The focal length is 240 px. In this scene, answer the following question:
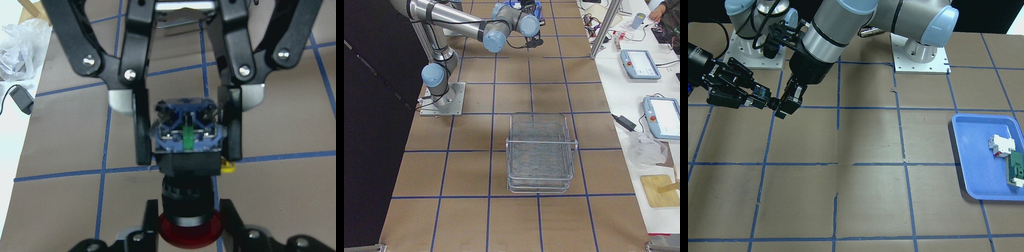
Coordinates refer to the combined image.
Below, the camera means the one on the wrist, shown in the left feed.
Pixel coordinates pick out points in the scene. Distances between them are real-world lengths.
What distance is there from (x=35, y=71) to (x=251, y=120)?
627 mm

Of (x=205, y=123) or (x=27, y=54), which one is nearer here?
(x=205, y=123)

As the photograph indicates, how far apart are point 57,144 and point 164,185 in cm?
53.8

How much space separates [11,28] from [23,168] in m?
0.441

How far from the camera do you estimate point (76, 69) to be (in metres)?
0.110

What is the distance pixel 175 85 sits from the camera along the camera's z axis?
1.895ft

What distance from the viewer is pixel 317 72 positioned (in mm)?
503

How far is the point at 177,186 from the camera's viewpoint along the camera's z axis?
0.417ft

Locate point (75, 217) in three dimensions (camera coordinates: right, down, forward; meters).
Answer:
(-0.198, 0.192, 0.509)

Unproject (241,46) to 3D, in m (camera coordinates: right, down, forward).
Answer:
(0.033, -0.037, 0.114)

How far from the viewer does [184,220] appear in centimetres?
12.9

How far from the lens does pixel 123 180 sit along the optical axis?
0.514 metres

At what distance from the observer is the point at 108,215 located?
0.493 m

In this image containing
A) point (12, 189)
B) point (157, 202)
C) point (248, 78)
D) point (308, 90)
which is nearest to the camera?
point (248, 78)

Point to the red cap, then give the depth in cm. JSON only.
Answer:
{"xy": [187, 231], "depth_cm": 13.4}

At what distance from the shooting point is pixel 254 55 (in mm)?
117

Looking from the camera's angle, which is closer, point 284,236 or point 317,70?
point 284,236

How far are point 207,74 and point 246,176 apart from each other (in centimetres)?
25.2
